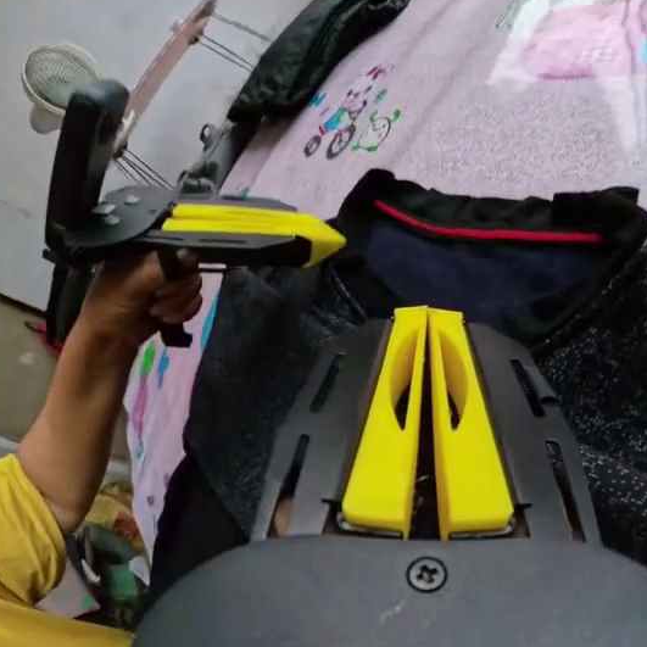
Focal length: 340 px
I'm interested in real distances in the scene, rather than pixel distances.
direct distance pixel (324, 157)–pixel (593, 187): 31.6 centimeters.
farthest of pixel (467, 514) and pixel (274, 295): Pixel (274, 295).
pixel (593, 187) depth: 12.7 centimeters.
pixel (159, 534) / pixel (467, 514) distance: 47.8 centimeters.
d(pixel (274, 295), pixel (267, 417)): 9.5 centimeters.
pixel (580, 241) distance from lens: 11.9 centimeters.
